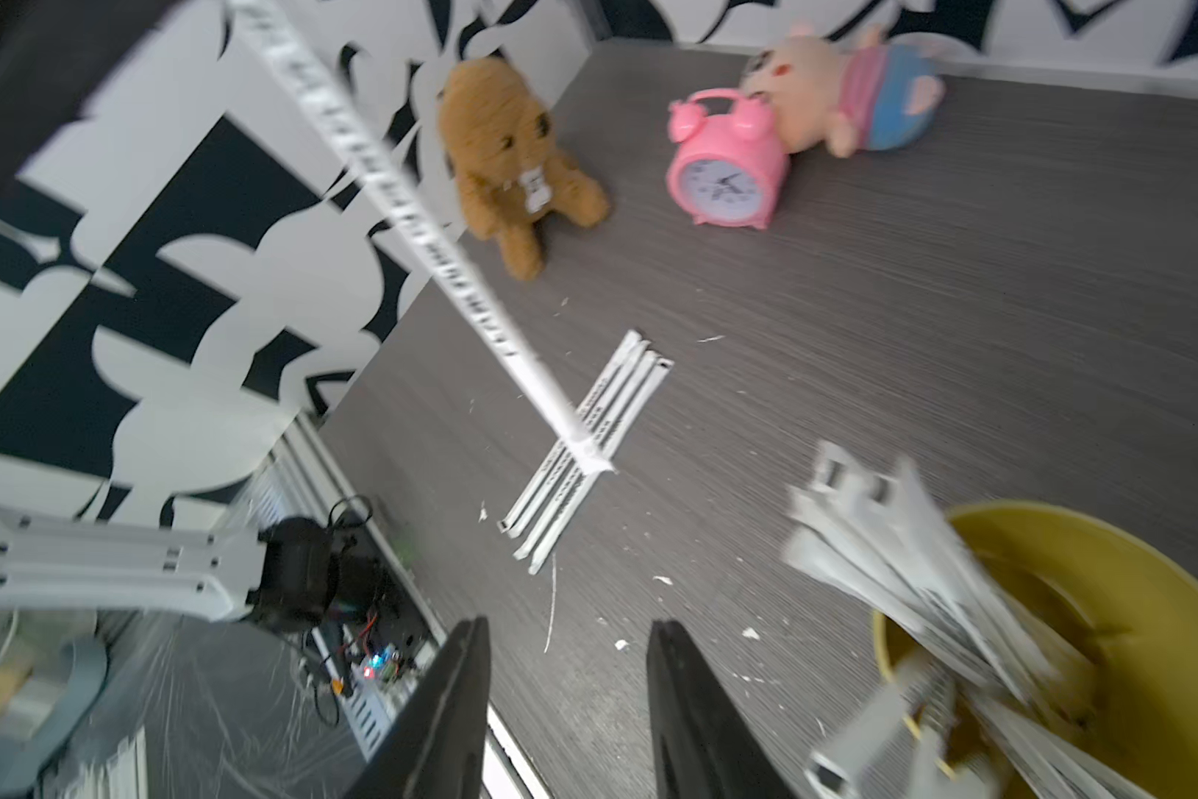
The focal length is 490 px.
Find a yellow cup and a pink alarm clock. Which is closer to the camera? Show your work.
Yellow cup: pixel (1090, 564), depth ≈ 22.5 cm
Pink alarm clock: pixel (727, 171), depth ≈ 45.8 cm
Depths: 22.5 < 45.8
Closer to the camera: yellow cup
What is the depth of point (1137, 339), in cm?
33.5
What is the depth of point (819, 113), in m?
0.447
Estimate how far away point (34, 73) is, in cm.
8.1
